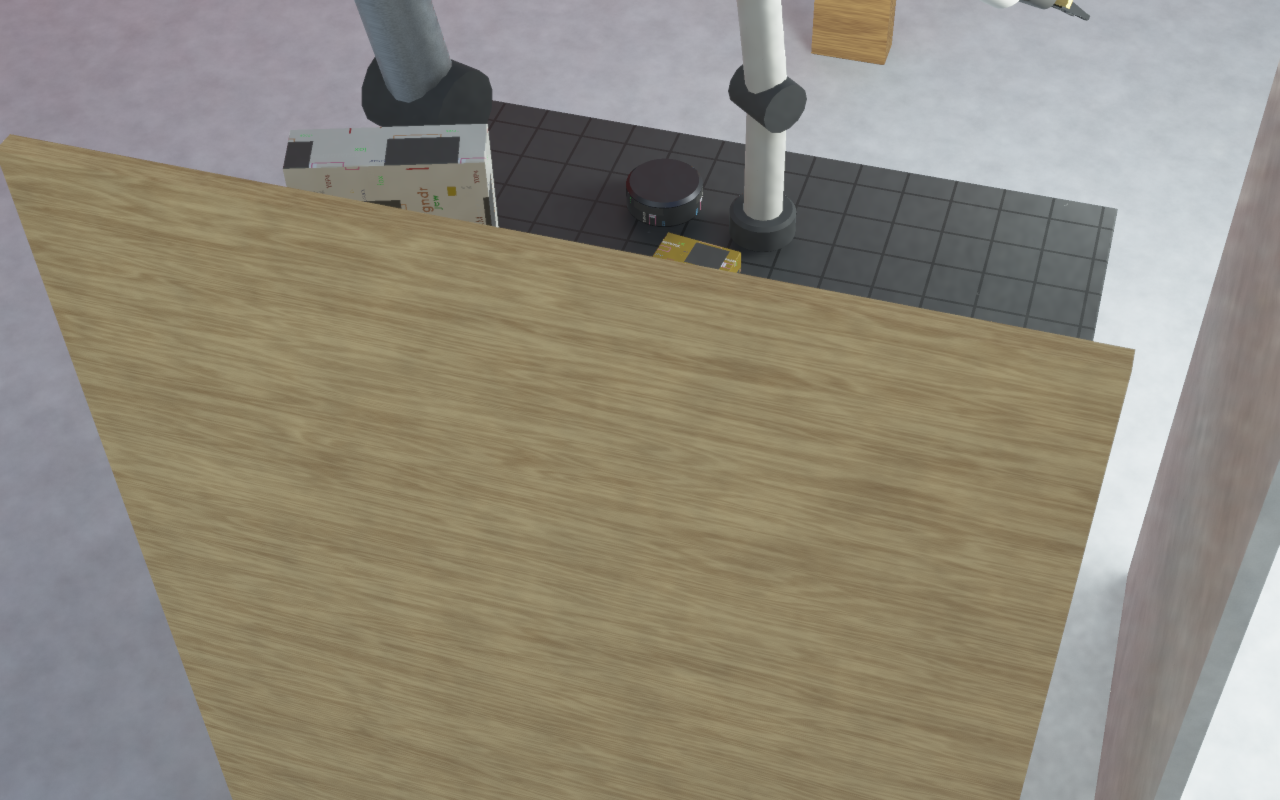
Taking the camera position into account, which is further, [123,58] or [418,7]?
[123,58]

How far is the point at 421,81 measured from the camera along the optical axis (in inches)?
65.98

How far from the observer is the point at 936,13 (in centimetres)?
325.6

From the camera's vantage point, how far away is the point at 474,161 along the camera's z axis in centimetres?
149.0

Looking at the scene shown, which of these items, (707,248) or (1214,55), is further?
(1214,55)

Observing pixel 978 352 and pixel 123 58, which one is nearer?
pixel 978 352

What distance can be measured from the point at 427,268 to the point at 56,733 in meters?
1.28

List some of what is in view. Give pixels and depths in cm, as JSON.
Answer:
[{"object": "can", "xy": [664, 192], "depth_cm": 187.1}]

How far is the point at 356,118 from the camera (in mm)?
3064

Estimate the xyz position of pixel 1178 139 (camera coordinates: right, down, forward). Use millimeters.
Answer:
(936, -453, 2971)

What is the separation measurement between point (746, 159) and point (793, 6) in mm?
1583

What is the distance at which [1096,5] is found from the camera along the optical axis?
10.706 ft

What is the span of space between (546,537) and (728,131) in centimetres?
178.2

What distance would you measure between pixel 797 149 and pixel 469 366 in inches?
72.31

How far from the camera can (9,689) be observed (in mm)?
2223

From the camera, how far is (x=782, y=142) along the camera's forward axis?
176.9 centimetres

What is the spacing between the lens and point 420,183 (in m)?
1.50

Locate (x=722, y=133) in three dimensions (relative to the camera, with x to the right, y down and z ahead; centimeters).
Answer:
(14.5, -46.9, 301.1)
